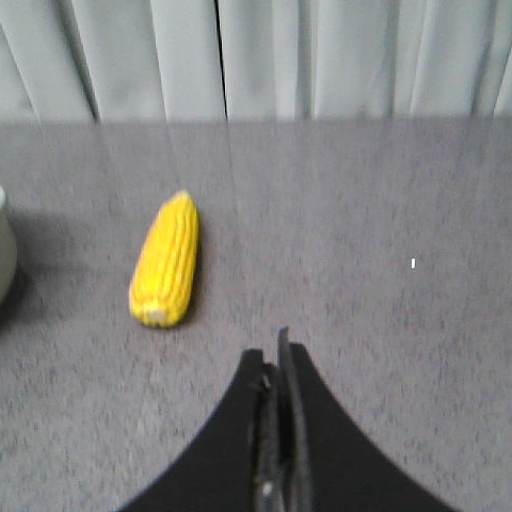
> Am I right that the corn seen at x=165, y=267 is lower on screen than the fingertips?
nope
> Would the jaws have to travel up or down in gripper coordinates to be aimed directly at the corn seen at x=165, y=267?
down
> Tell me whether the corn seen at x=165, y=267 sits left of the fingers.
yep
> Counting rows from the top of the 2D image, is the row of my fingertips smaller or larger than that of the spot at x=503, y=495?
smaller
